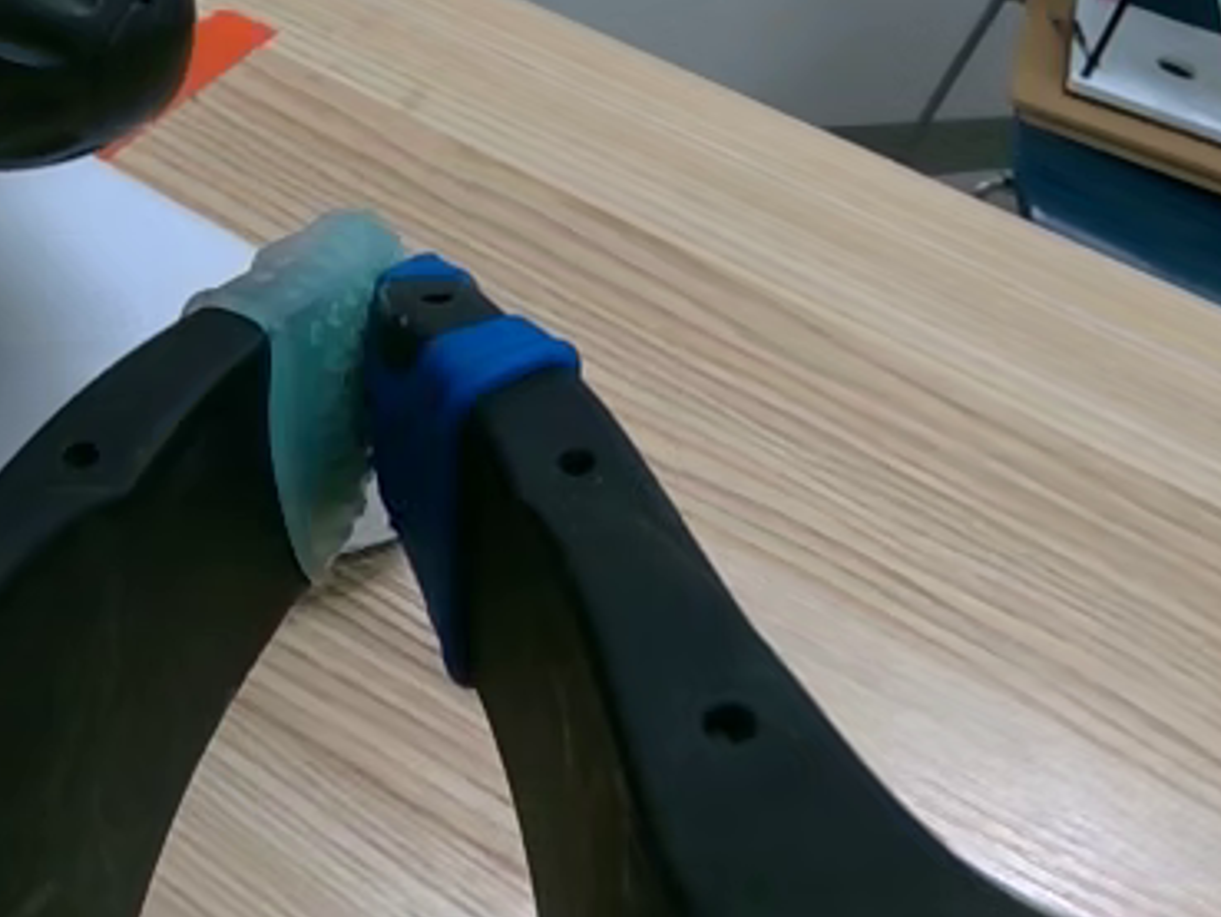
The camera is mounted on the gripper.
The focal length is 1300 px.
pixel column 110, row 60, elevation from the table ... 12.6 cm
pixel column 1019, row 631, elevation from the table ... 0.0 cm
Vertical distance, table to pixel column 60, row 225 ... 6.0 cm
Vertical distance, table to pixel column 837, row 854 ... 17.0 cm
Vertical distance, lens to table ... 22.9 cm
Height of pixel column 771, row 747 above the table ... 16.8 cm
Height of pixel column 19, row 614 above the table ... 16.0 cm
